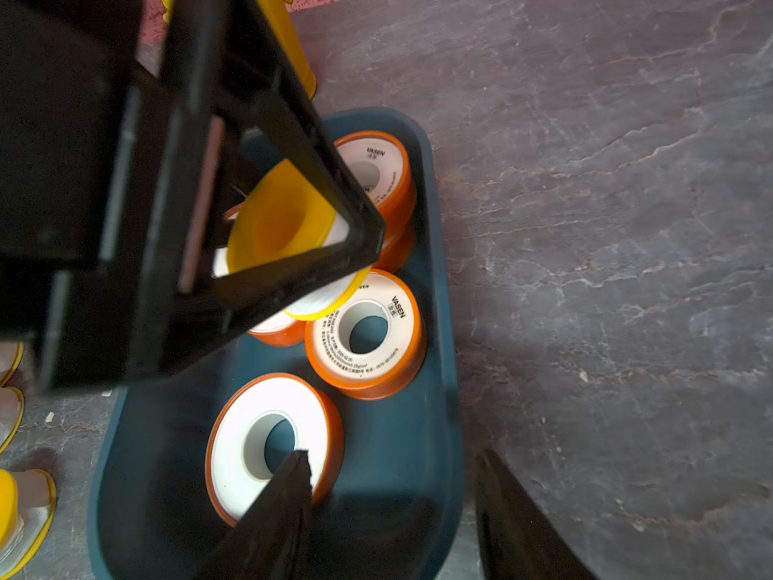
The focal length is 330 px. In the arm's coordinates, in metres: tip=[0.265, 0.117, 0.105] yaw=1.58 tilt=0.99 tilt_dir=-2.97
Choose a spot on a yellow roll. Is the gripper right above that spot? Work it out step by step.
Yellow roll: pixel (8, 516)
Where the gripper would land: (428, 474)
Gap right in the image ≈ -0.247 m
Gap up in the image ≈ -0.023 m
Image right, in the arm's axes = (cos(yaw), sin(yaw)) = (cos(1.58), sin(1.58)) = (-0.009, 1.000)
Image up, in the arm's axes = (-sin(yaw), cos(yaw)) = (-1.000, -0.009)
Move = gap right * image right + gap up * image up = -0.247 * (-0.009, 1.000) + (-0.023) * (-1.000, -0.009) = (0.025, -0.247) m
Target = tip + move = (0.265, 0.117) + (0.025, -0.247) = (0.290, -0.130) m
Length of the move = sqrt(0.025^2 + (-0.247)^2) = 0.248 m
Lined up (within 0.02 m)? 0.248 >= 0.02, so no
